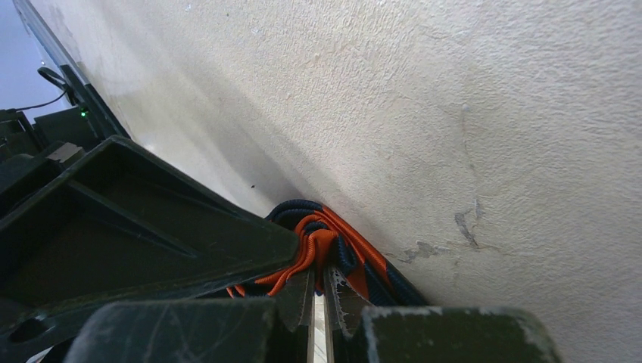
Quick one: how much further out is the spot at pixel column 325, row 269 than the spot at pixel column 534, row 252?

42 millimeters

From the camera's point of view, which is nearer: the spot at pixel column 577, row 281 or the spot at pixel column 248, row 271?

the spot at pixel column 577, row 281

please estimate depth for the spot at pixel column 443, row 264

109 millimeters

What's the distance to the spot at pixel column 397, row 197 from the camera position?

110 millimeters

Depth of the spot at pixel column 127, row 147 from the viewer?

119 millimeters

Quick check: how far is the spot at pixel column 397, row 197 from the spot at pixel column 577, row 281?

52 millimeters

